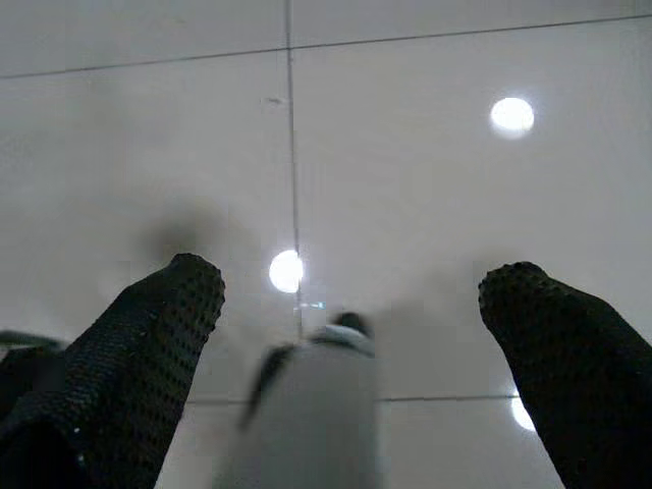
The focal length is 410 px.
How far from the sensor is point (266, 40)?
642mm

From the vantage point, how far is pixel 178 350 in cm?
7.8

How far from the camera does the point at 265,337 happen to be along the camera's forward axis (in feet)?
1.974

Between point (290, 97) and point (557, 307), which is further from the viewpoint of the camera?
point (290, 97)

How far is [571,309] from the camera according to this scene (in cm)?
7.5

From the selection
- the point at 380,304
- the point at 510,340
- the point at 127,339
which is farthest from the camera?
the point at 380,304

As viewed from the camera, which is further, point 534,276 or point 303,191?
point 303,191

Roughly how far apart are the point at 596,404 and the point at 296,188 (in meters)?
0.573

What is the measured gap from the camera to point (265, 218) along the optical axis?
62.4cm

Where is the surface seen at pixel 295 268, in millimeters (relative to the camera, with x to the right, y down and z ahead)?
(-45, 43, 611)

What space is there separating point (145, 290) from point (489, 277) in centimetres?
7.9

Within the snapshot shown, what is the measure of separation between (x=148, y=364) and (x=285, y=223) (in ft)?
1.831

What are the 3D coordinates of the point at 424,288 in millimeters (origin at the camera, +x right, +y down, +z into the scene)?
(138, 70, 581)

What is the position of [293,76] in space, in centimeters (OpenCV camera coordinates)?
(-5.0, -25.0, 63.4)

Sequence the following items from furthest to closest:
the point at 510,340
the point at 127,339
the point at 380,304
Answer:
the point at 380,304 → the point at 510,340 → the point at 127,339

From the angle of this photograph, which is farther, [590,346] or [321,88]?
[321,88]

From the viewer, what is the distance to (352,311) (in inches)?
23.30

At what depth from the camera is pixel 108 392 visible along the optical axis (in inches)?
2.28

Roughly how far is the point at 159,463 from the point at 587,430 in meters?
0.073

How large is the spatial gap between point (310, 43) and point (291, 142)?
156 mm

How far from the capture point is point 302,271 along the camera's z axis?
0.610m

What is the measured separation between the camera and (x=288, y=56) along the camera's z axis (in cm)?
63.7
